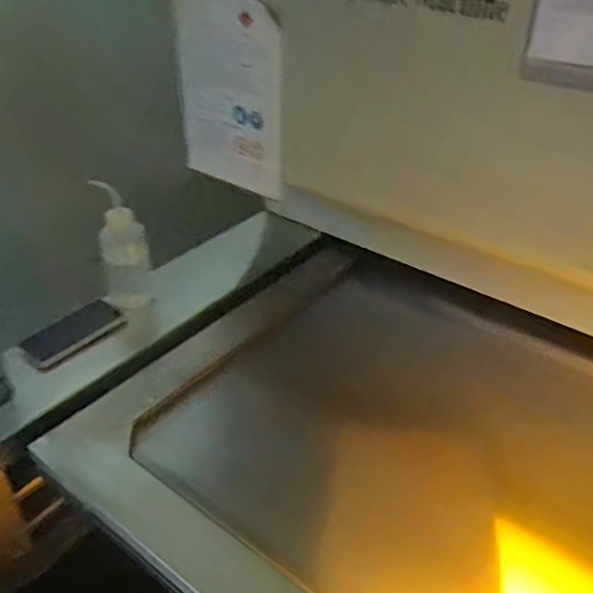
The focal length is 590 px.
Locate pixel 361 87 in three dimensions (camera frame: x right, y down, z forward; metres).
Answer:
(0.092, -0.296, 0.843)

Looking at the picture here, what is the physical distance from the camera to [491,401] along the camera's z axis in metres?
1.036

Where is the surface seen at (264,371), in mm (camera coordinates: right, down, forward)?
(-55, 129, 1017)

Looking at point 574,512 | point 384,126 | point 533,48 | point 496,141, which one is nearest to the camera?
point 533,48

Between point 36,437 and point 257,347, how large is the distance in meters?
0.364

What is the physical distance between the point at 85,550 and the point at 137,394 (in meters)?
0.285

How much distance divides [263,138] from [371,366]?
1.443 ft

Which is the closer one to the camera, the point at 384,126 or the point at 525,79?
the point at 525,79

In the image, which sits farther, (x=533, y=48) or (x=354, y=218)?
(x=354, y=218)

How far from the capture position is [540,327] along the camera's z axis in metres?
1.008

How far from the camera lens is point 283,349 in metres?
1.035

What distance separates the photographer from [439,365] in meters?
1.060

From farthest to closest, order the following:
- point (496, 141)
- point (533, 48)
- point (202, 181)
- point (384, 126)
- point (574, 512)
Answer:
point (202, 181)
point (574, 512)
point (384, 126)
point (496, 141)
point (533, 48)

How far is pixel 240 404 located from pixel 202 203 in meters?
0.548

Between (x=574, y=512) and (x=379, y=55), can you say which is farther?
(x=574, y=512)

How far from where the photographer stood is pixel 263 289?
3.704ft

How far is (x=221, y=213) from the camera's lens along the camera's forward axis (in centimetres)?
138.3

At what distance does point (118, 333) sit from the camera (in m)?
1.011

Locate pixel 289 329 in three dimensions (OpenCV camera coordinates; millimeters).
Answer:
(-12, 58, 1043)

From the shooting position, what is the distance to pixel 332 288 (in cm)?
114.1

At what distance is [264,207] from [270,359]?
0.504 metres

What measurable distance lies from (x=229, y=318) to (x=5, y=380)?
37.8 centimetres

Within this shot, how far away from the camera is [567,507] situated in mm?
966
